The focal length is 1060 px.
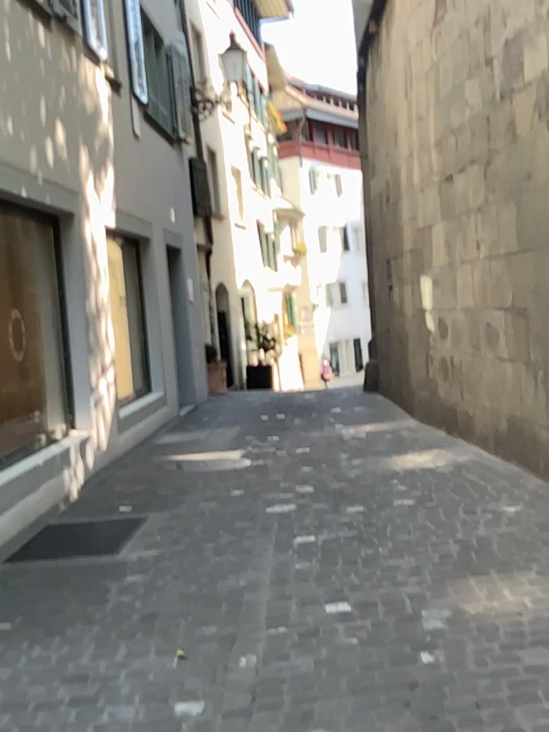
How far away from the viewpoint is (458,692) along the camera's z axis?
3.33 m

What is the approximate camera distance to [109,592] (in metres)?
4.86

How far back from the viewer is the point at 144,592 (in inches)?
189

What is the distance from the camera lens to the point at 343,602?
4.41m

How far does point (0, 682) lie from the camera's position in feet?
12.5

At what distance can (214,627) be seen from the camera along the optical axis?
4.24 metres
